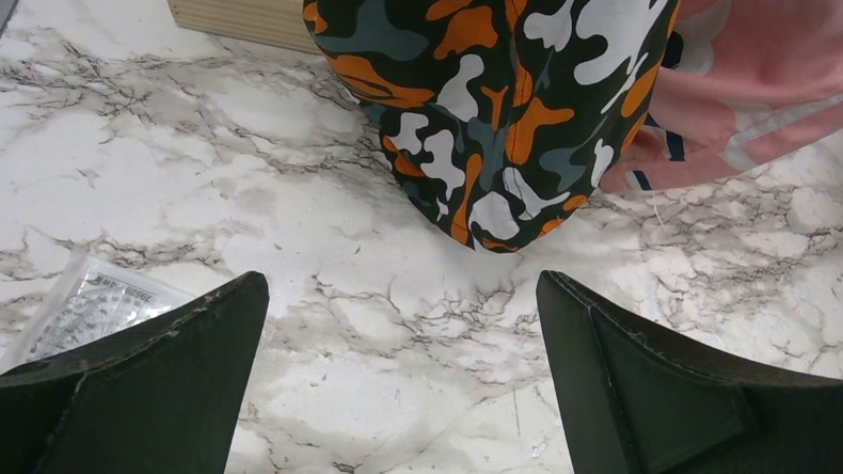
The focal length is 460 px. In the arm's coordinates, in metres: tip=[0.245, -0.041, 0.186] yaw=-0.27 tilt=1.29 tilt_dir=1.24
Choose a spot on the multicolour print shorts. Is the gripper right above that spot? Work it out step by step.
Multicolour print shorts: pixel (553, 79)
Going straight down, the gripper lands at: (358, 356)
Offset right in the image ≈ 0.056 m
Offset up in the image ≈ 0.080 m
Image right, in the arm's axes = (cos(yaw), sin(yaw)) = (cos(-0.27), sin(-0.27)) = (0.964, -0.267)
Image up, in the arm's axes = (-sin(yaw), cos(yaw)) = (0.267, 0.964)
Move = offset right × image right + offset up × image up = 0.056 × (0.964, -0.267) + 0.080 × (0.267, 0.964) = (0.075, 0.062) m
Goal = tip + move = (0.245, -0.041) + (0.075, 0.062) = (0.320, 0.021) m
Distance to move = √(0.075² + 0.062²) = 0.097 m
Lined up (within 0.02 m)? 0.097 ≥ 0.02, so no
